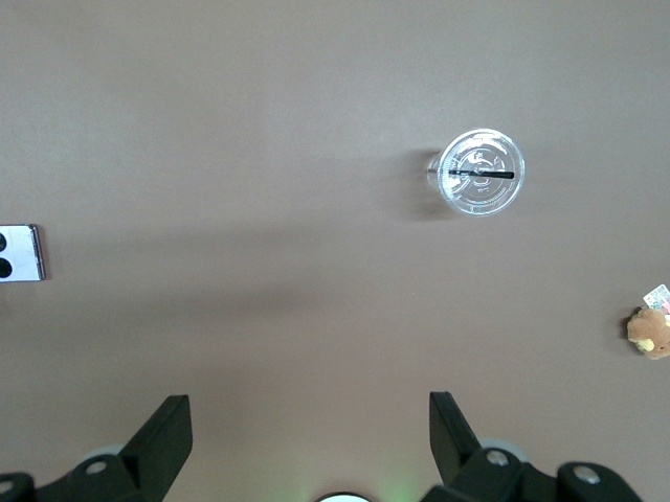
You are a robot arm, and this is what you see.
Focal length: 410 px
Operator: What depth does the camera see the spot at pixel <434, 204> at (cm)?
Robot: 59.6 centimetres
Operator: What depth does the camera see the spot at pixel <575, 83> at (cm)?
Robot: 56.0 centimetres
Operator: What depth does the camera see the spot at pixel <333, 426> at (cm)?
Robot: 67.0 centimetres
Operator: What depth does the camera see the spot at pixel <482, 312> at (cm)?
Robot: 62.9 centimetres
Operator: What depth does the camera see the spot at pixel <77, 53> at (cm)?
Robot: 55.5 centimetres
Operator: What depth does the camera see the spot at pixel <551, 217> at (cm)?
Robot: 59.9 centimetres
